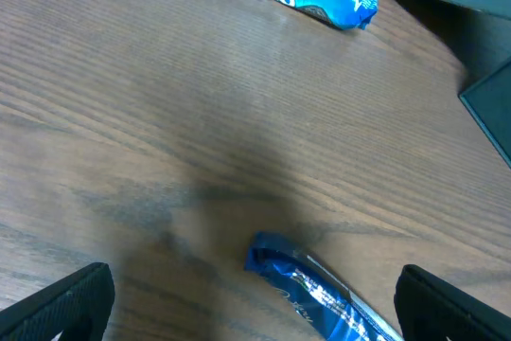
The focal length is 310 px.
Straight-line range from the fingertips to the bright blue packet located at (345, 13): 10 inches.
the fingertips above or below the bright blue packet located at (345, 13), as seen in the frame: Below.
